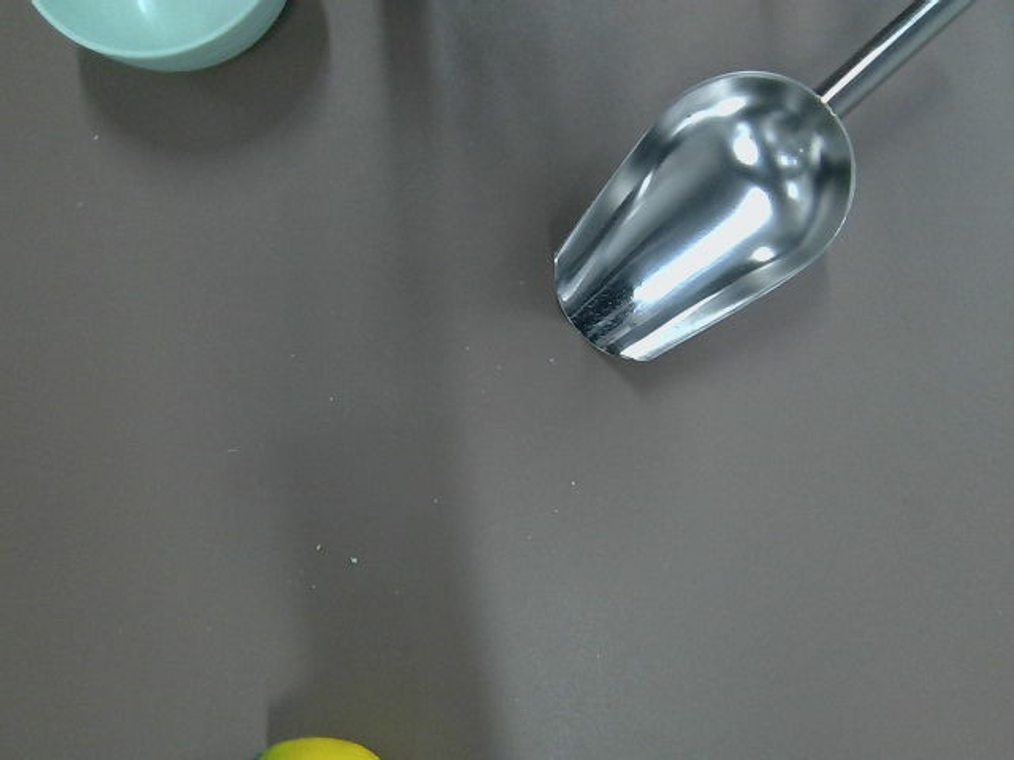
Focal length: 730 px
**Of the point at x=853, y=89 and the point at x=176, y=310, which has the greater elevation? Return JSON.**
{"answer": "point at x=853, y=89"}

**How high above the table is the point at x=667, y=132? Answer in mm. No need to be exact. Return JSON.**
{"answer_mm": 36}

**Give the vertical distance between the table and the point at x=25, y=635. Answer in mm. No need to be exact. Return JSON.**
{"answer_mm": 0}

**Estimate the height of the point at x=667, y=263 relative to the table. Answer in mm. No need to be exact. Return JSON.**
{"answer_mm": 21}

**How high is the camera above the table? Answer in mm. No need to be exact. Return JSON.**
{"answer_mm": 372}

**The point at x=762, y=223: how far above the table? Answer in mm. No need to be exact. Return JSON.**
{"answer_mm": 26}

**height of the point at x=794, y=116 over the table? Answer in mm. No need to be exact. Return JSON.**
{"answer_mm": 41}

